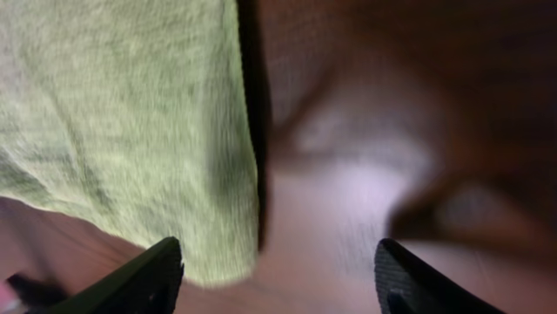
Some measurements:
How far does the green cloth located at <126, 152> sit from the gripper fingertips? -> Estimated at 0.110 metres.
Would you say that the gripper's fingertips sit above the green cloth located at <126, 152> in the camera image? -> No.
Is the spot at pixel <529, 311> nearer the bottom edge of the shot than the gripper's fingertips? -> Yes.
